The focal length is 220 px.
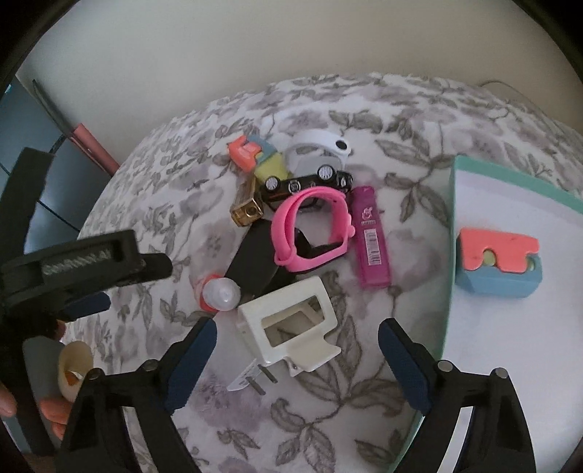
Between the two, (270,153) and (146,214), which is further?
(146,214)

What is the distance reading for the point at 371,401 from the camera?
108 millimetres

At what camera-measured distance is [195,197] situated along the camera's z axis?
24.9 centimetres

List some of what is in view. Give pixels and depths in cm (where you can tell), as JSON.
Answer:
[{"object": "purple lighter", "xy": [372, 237], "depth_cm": 14.3}, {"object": "toy car", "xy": [310, 184]}, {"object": "pink wristband", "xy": [313, 233], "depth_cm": 17.2}, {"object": "teal-rimmed tray", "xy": [510, 178]}, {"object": "plain cream wall", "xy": [292, 44]}]

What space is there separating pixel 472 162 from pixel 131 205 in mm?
499

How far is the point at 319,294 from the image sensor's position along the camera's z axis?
12.6 cm

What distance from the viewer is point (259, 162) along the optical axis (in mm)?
209

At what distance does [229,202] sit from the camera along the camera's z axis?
223 millimetres

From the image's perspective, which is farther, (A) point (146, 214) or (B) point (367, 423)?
(A) point (146, 214)

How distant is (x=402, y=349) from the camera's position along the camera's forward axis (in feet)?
0.260

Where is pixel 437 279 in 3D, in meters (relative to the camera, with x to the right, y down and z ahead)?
(0.092, 0.015, 0.125)

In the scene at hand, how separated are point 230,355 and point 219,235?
0.395 feet

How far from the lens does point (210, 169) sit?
25.6 cm

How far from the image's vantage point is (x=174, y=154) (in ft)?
1.182

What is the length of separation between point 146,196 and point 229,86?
1.126 feet

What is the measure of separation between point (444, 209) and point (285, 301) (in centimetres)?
13.6

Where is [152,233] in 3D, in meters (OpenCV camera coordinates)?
(-0.193, -0.032, 0.256)

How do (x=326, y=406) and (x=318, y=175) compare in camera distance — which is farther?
(x=318, y=175)
